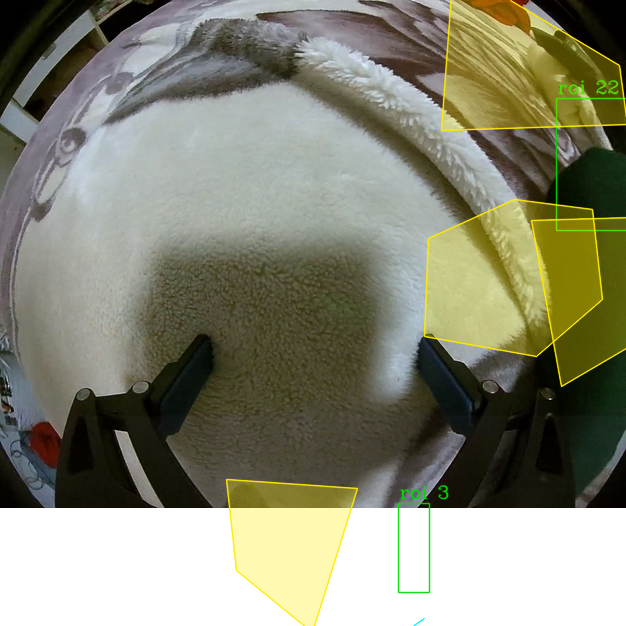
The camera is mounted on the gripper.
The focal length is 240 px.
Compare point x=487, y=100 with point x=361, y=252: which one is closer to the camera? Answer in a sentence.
I'd say point x=361, y=252.
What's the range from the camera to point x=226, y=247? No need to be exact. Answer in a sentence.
Its depth is about 101 mm.
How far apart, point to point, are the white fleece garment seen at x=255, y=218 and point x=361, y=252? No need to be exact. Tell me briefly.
Roughly 49 mm in a straight line.
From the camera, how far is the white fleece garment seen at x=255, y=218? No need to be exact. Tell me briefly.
About 103 mm from the camera.
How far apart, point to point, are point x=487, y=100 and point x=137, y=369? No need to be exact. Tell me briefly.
Close to 304 mm.
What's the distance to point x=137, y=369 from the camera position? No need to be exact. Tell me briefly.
Close to 89 mm.
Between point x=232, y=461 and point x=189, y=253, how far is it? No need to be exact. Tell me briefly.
About 108 mm, straight-line.
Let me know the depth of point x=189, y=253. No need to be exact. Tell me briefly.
Looks like 100 mm.
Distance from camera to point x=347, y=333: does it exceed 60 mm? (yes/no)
yes
